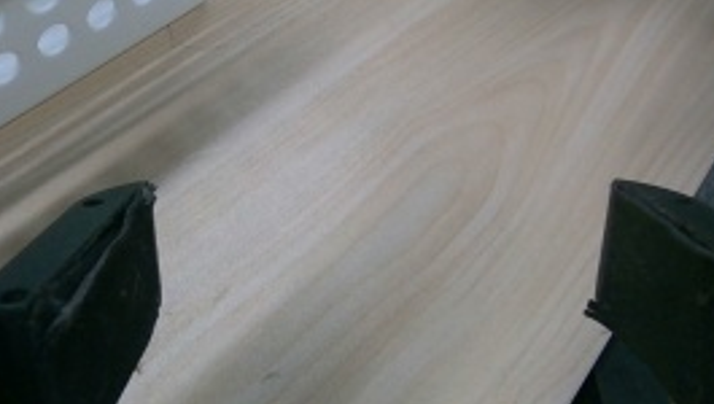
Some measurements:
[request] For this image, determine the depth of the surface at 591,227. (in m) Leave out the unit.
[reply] 0.183
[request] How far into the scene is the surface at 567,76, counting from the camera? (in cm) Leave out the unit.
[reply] 21.6
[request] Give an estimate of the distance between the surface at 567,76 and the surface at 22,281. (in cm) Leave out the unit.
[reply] 19.9
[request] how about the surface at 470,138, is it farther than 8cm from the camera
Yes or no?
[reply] Yes.
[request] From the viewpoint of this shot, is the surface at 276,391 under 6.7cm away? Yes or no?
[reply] No.
